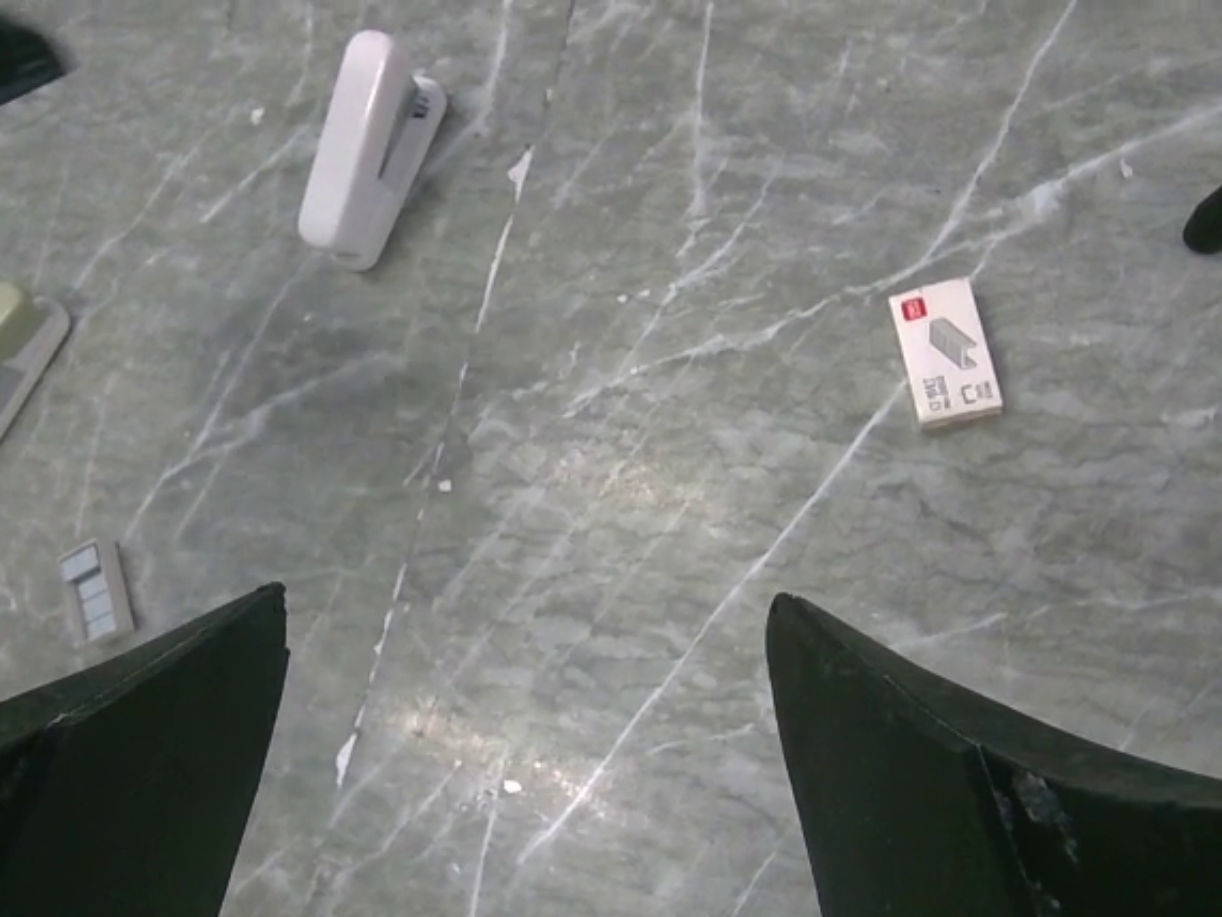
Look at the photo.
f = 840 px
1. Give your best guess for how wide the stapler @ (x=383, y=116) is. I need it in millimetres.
51 millimetres.
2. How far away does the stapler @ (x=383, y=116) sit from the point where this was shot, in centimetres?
39.9 centimetres.
